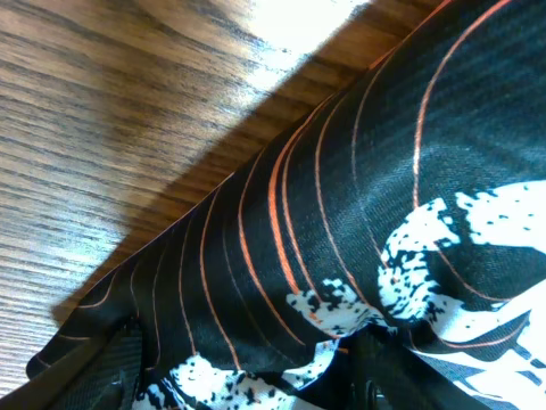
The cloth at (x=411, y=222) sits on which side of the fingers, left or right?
right
